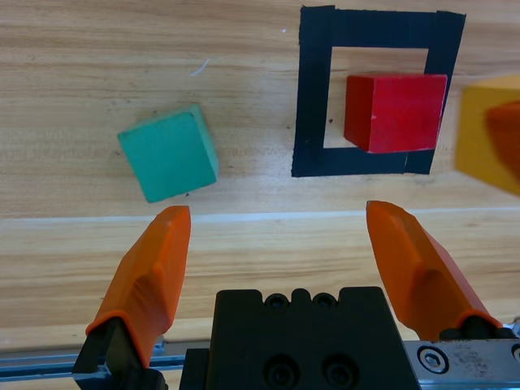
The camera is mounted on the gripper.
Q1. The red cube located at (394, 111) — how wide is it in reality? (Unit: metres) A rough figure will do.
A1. 0.05 metres.

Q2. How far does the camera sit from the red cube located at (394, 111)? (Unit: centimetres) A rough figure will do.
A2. 17 centimetres.

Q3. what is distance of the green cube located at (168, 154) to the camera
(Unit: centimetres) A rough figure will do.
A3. 17 centimetres.

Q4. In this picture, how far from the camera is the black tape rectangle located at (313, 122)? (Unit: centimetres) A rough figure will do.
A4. 21 centimetres.

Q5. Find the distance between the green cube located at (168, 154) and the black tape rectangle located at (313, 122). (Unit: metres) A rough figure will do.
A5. 0.10 metres.

